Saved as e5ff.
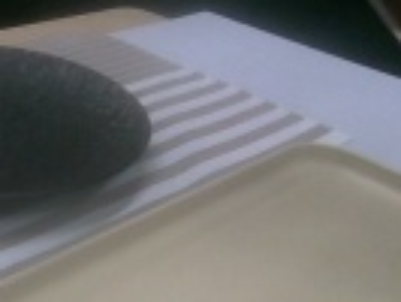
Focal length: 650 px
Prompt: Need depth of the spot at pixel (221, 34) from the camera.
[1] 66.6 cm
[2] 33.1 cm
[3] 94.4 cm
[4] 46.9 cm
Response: [1]

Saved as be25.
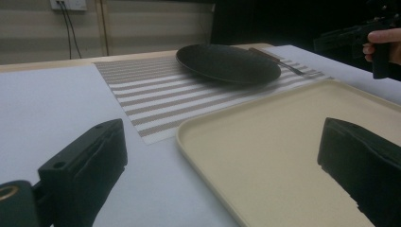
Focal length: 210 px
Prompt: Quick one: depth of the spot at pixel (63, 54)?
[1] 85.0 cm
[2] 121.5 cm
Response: [2]

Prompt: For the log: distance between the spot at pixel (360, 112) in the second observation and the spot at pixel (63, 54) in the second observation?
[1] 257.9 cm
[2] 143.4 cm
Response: [2]

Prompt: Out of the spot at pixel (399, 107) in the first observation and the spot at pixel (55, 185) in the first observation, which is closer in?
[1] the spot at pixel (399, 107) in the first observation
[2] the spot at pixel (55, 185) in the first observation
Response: [2]

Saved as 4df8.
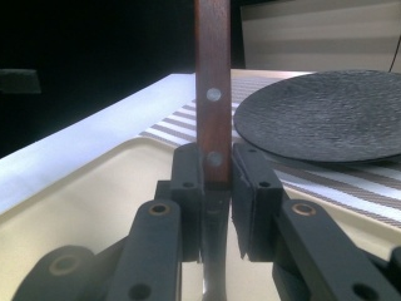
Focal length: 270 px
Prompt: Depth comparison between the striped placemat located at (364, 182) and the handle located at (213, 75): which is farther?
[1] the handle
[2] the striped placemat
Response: [2]

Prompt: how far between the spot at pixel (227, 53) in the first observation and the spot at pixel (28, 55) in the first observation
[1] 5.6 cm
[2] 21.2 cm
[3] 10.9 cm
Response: [2]

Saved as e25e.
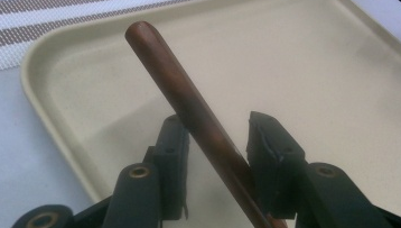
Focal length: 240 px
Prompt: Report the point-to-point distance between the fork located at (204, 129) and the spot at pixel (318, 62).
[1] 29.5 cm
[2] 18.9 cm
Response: [2]

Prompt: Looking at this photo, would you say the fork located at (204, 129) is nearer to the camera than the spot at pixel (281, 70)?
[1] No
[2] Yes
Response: [2]

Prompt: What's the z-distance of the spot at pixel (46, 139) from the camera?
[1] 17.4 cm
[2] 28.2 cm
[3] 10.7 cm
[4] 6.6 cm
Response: [3]

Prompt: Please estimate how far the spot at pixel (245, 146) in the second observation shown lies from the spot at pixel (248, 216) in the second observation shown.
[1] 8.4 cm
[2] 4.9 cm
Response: [1]

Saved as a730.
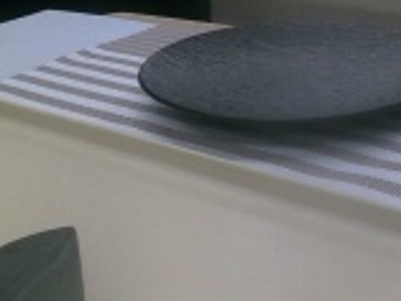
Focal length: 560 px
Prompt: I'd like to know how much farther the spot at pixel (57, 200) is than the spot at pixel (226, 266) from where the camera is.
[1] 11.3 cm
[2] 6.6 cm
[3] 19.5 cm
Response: [2]

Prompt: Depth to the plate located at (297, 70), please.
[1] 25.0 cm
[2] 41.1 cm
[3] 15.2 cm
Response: [2]

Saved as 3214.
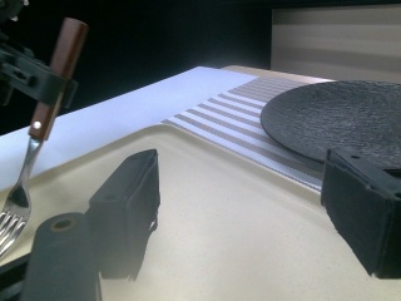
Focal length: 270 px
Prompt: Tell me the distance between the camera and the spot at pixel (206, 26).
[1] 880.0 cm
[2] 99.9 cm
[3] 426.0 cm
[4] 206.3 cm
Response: [2]

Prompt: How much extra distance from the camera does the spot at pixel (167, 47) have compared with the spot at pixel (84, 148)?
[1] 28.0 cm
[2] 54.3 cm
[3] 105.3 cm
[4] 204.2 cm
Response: [2]

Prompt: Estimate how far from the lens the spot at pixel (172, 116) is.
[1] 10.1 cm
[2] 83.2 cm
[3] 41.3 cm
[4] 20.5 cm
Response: [3]

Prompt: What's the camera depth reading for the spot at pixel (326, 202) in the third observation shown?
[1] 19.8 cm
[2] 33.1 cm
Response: [1]

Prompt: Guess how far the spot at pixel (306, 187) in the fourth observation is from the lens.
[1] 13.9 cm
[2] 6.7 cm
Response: [2]

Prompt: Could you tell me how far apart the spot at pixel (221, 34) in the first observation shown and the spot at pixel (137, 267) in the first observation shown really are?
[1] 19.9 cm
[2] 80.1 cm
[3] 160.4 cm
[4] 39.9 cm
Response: [4]

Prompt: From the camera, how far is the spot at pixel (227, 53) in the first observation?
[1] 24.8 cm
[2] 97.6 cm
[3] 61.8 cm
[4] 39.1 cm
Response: [3]

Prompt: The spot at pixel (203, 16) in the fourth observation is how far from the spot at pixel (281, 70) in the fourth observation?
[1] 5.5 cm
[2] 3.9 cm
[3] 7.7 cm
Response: [3]

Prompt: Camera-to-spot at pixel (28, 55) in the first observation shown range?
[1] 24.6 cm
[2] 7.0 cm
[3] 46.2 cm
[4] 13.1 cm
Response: [3]

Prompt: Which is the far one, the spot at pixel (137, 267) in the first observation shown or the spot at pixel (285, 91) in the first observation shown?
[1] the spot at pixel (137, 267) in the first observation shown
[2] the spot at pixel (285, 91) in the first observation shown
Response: [2]

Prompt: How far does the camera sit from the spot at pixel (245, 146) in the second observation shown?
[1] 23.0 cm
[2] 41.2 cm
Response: [1]

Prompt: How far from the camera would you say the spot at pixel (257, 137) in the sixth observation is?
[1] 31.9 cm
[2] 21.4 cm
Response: [1]

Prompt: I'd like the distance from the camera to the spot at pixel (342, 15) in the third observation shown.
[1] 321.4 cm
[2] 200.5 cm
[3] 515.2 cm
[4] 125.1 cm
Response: [4]

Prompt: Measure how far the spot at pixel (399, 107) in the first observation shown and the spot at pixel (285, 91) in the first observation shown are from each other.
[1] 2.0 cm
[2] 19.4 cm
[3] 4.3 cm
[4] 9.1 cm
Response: [4]

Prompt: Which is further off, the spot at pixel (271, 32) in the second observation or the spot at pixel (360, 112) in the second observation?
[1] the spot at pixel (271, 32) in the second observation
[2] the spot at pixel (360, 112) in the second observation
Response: [1]

